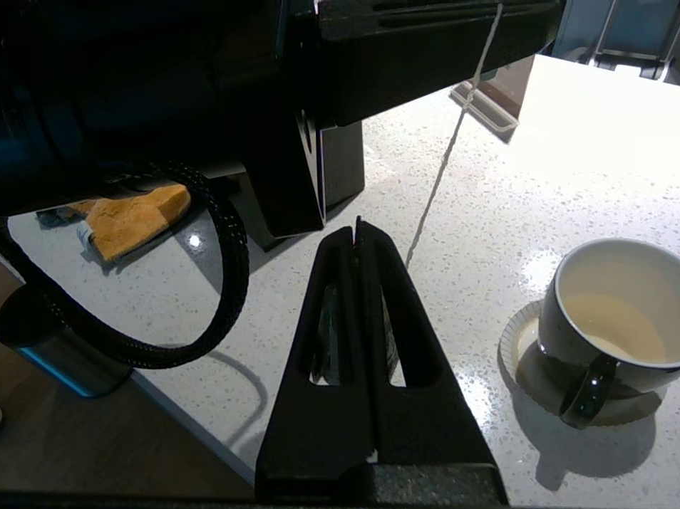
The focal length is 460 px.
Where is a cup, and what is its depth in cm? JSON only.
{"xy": [631, 324], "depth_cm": 31.7}
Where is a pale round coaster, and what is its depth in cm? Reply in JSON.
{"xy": [519, 353], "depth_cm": 36.1}
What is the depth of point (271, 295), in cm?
43.5
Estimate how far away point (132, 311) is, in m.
0.448
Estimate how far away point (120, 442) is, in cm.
121.8
